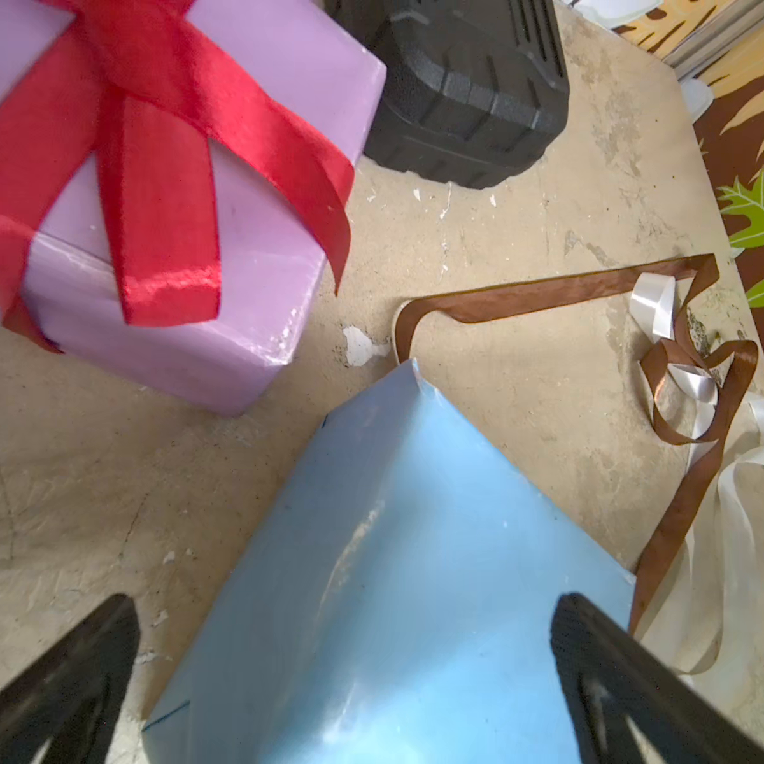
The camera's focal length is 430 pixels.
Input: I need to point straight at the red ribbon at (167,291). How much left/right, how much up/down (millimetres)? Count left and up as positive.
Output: [41, 61]
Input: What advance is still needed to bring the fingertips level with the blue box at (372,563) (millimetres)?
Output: 24
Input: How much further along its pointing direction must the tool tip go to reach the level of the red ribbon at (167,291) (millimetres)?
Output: 30
